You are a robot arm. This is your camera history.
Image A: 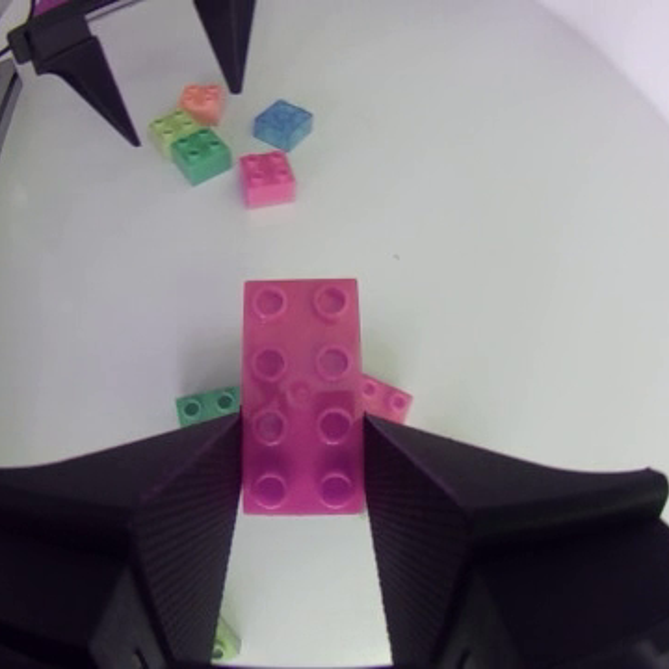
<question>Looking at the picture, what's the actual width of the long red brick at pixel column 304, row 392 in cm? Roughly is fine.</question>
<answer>About 3 cm</answer>
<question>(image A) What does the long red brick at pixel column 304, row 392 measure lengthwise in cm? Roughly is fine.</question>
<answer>About 6 cm</answer>
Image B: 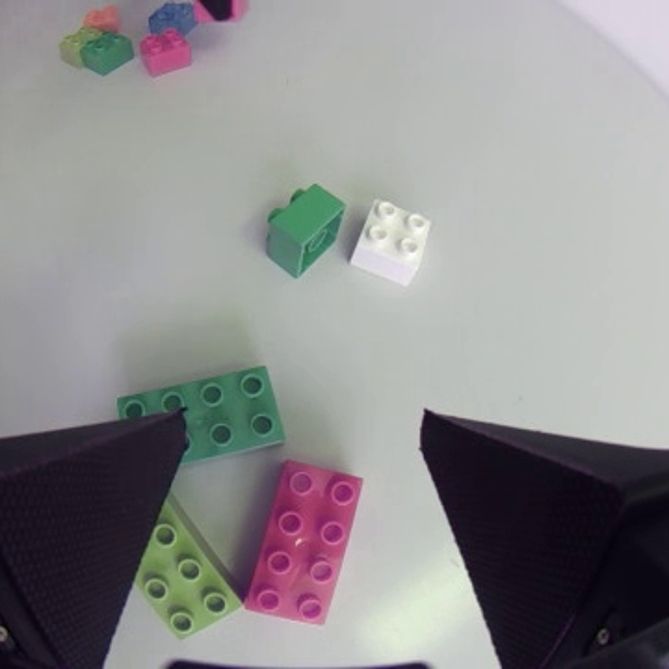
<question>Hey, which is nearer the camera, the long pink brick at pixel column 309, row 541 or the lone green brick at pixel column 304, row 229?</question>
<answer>The long pink brick</answer>
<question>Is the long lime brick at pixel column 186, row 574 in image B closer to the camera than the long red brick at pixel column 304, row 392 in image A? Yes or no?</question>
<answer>No</answer>
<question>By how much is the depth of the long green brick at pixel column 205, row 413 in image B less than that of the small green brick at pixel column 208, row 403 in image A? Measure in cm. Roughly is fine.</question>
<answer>3 cm</answer>
